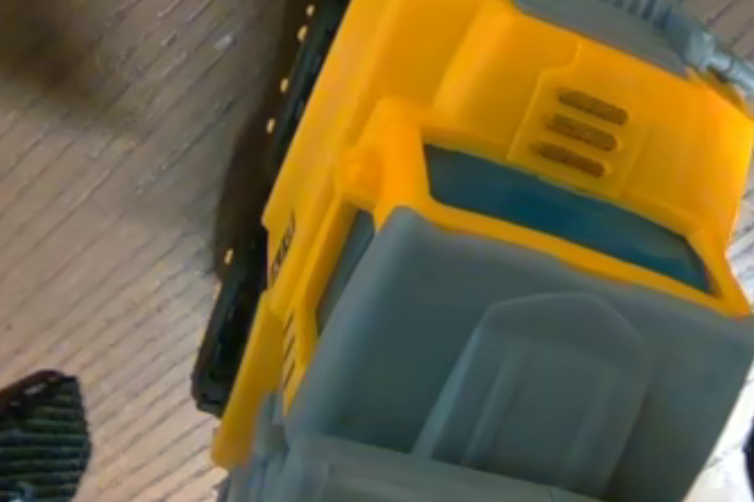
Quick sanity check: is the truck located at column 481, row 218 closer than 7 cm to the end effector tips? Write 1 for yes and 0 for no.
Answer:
1
